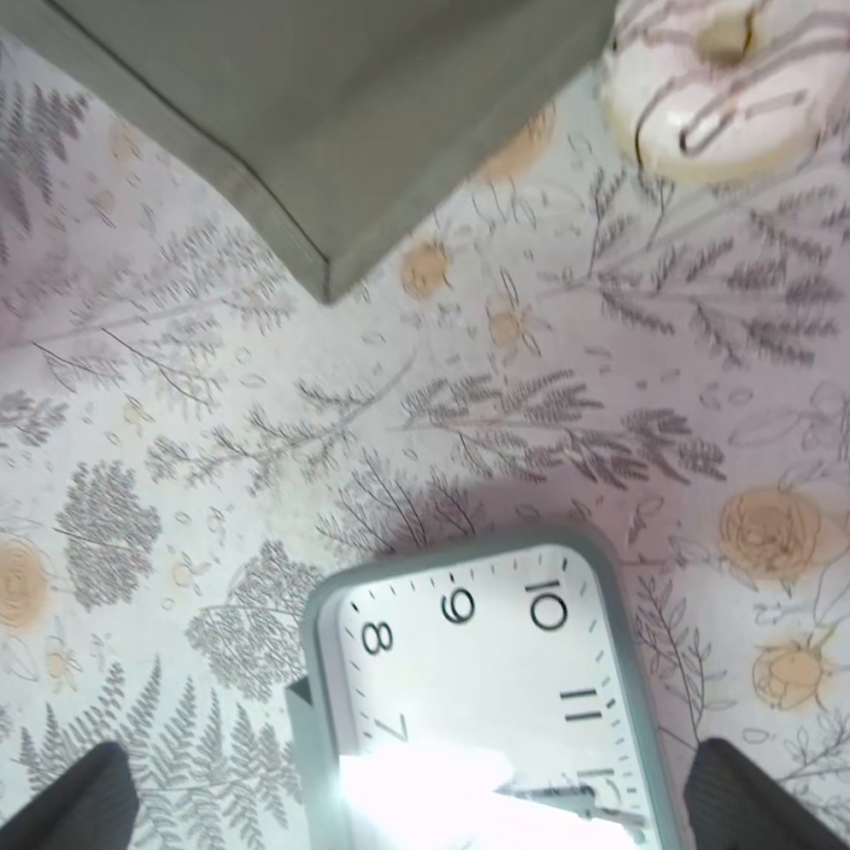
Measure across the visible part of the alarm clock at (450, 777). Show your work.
Real size: about 10.7 cm
Edge pixels: (303, 801), (656, 745)
Size in the image = sqrt((656 - 303)^2 + (801 - 745)^2) = 357 px
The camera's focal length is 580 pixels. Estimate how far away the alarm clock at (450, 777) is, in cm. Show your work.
Depth = focal length * real size / size in the image = 580 * 10.7 / 357 = 17.4 cm
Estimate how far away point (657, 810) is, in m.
0.15
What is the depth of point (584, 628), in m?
0.17
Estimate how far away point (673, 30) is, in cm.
16.7
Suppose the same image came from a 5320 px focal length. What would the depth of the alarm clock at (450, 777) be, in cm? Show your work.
Depth = focal length * real size / size in the image = 5320 * 10.7 / 357 = 159.5 cm
